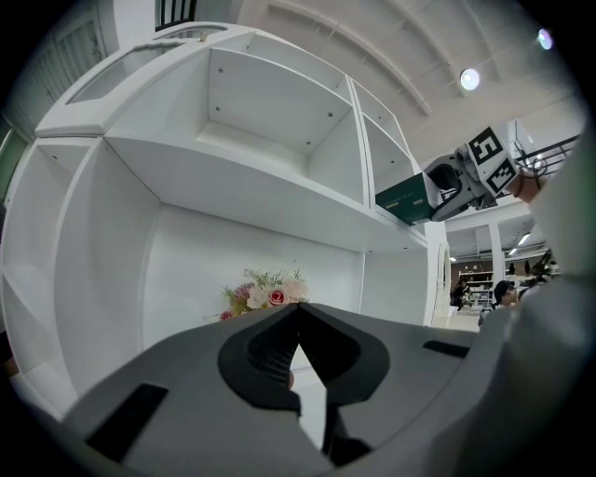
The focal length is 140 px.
From the look of it, point (x=290, y=272) is 39.3 centimetres from the camera.
From the look of it, point (x=230, y=118) is 34.1 centimetres from the camera.
From the look of it, point (x=311, y=171) is 43.2 centimetres from the camera.
From the look of it, point (x=360, y=139) is 24.8 centimetres from the camera.
From the look of it, point (x=338, y=189) is 27.9 centimetres from the camera.
From the look of it, point (x=193, y=238) is 29.7 centimetres from the camera.
